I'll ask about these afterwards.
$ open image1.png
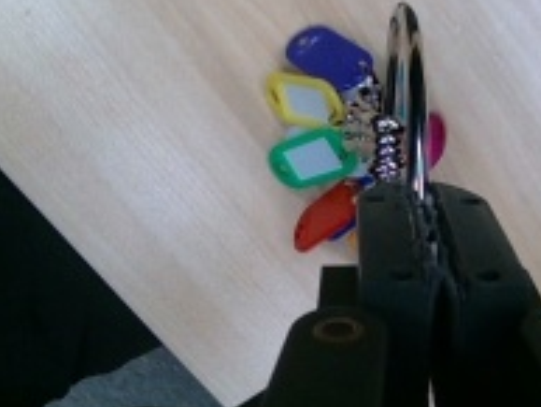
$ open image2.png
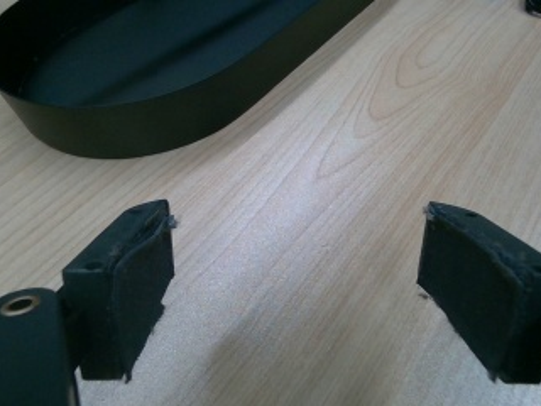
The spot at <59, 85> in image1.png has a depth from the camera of 0.267 meters.
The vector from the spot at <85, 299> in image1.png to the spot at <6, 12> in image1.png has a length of 0.145 meters.
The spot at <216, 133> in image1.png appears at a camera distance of 0.267 meters.
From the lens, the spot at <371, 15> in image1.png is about 0.253 meters away.
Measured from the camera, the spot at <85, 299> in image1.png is 0.335 meters away.
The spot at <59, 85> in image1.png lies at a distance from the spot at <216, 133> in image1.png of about 0.066 meters.
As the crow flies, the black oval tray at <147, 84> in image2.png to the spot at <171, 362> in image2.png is 0.152 meters.
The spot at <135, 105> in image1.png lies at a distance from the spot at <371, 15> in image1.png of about 0.105 meters.
